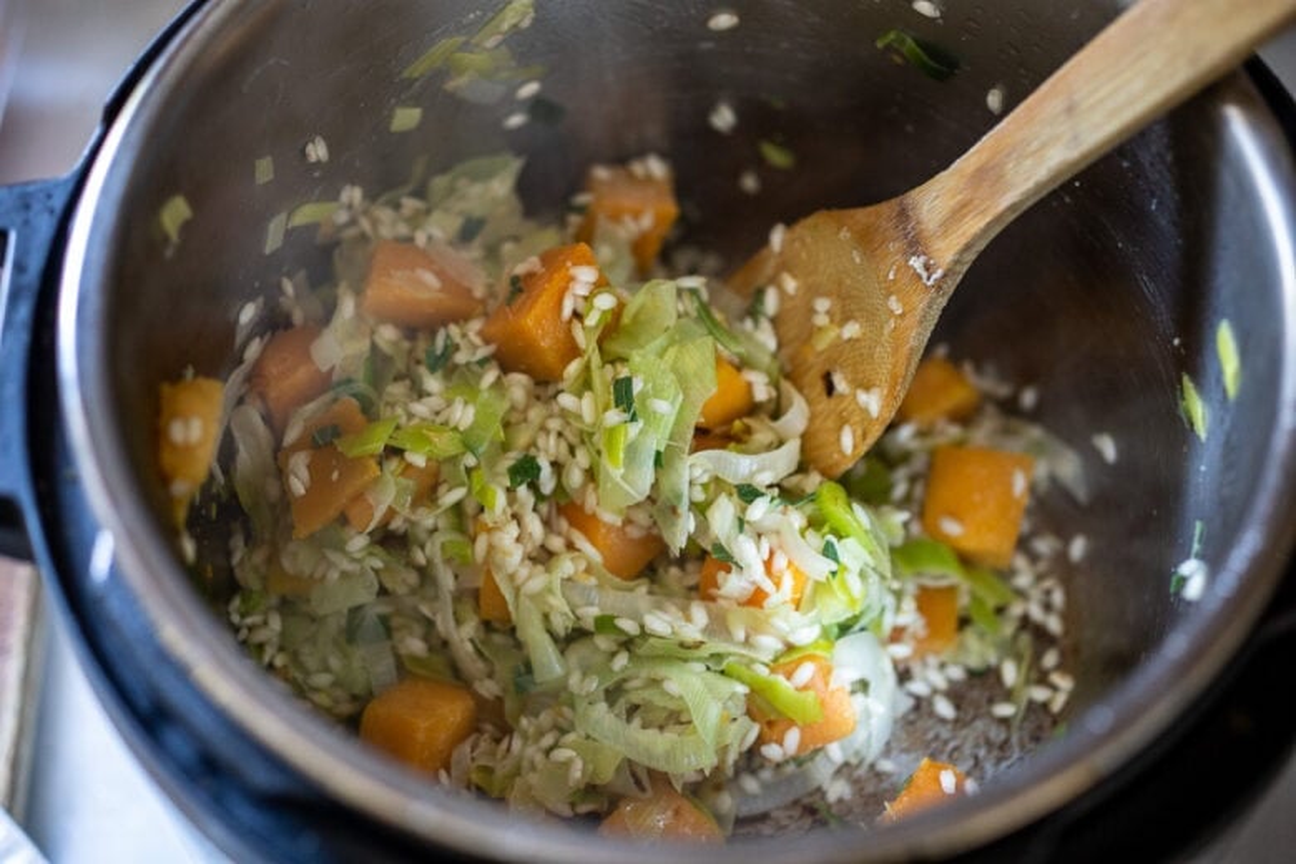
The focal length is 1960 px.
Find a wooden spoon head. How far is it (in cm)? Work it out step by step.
Position in the image: (849, 321)
Endpoints: (839, 474), (856, 211)
Size in the image = sqrt((856 - 839)^2 + (474 - 211)^2) = 264 px
Physical size: about 5.4 cm
Distance from the camera = focal length * physical size / size in the image = 1960 * 5.4 / 264 = 40.1 cm
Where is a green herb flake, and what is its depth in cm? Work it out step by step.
Position in the image: (1228, 358)
Endpoints: (1223, 319), (1233, 399)
Size in the image = sqrt((1233 - 1223)^2 + (399 - 319)^2) = 81 px
Physical size: about 1.4 cm
Distance from the camera = focal length * physical size / size in the image = 1960 * 1.4 / 81 = 33.9 cm
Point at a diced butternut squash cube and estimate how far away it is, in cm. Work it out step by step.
Position in the image: (186, 437)
Endpoints: (176, 522), (195, 378)
Size in the image = sqrt((195 - 176)^2 + (522 - 378)^2) = 145 px
Physical size: about 2.6 cm
Distance from the camera = focal length * physical size / size in the image = 1960 * 2.6 / 145 = 35.1 cm
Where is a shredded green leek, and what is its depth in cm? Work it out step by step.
Position in the image: (780, 695)
Endpoints: (725, 665), (823, 718)
Size in the image = sqrt((823 - 725)^2 + (718 - 665)^2) = 111 px
Physical size: about 2.2 cm
Distance from the camera = focal length * physical size / size in the image = 1960 * 2.2 / 111 = 38.8 cm
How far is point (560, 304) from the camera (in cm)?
39.7
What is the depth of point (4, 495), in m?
0.320
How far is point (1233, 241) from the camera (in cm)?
34.8
